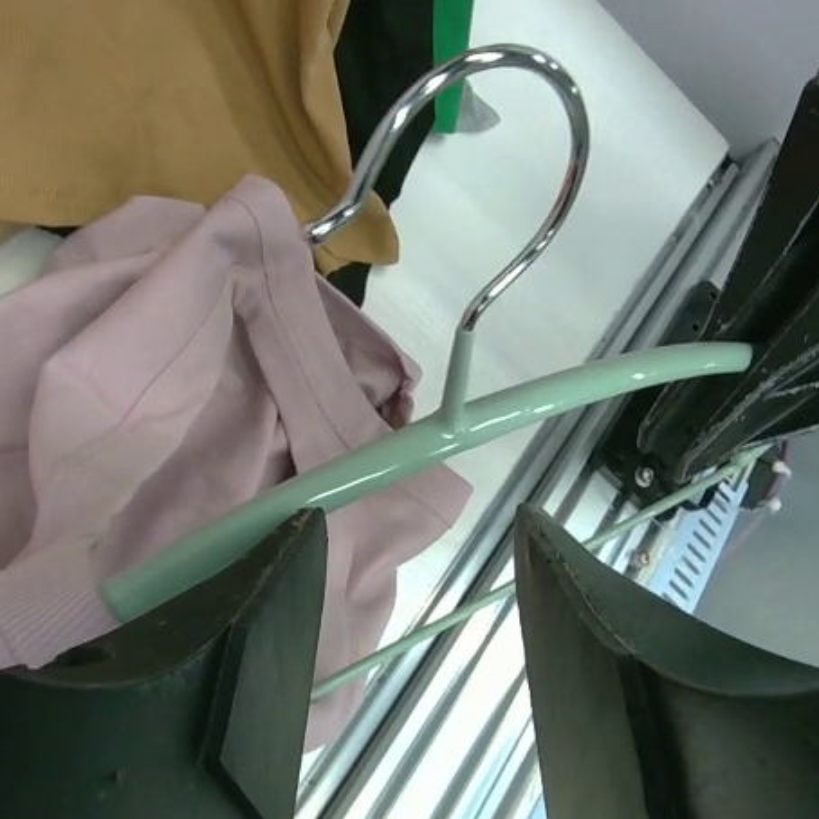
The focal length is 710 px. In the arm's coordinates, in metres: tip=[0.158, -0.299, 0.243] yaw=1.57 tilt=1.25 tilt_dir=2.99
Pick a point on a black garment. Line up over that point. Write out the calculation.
Black garment: at (386, 36)
Going straight down, the gripper lands at: (232, 617)
Offset right in the image ≈ 0.041 m
Offset up in the image ≈ 0.311 m
Image right, in the arm's axes = (cos(yaw), sin(yaw)) = (cos(1.57), sin(1.57)) = (0.001, 1.000)
Image up, in the arm's axes = (-sin(yaw), cos(yaw)) = (-1.000, 0.001)
Move = offset right × image right + offset up × image up = 0.041 × (0.001, 1.000) + 0.311 × (-1.000, 0.001) = (-0.311, 0.041) m
Target = tip + move = (0.158, -0.299) + (-0.311, 0.041) = (-0.153, -0.258) m
Length of the move = √((-0.311)² + 0.041²) = 0.314 m
Already lined up (within 0.02 m)? 0.314 ≥ 0.02, so no
